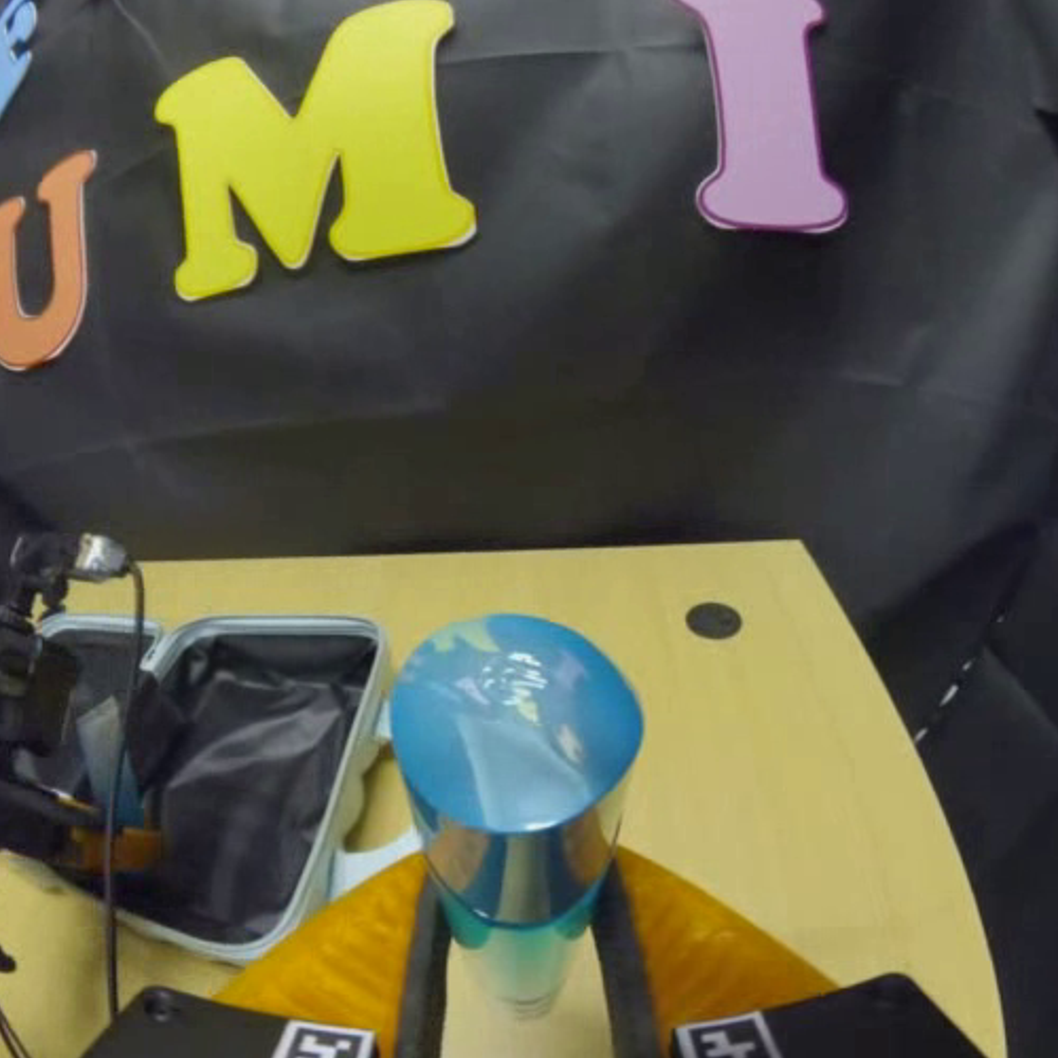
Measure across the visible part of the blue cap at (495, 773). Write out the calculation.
Real span ≈ 3.1 cm
Opposite edges: (408, 799), (642, 732)
Span in pixels = √((642 - 408)² + (799 - 732)²) = 243 px
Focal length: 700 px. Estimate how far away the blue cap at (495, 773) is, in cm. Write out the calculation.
Distance from the camera = focal length × real span / span in pixels = 700 × 3.1 / 243 = 8.9 cm
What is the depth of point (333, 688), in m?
0.574
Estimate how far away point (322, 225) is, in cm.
60.2
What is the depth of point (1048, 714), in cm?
73.5
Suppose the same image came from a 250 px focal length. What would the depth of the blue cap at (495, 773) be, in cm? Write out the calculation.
Distance from the camera = focal length × real span / span in pixels = 250 × 3.1 / 243 = 3.2 cm
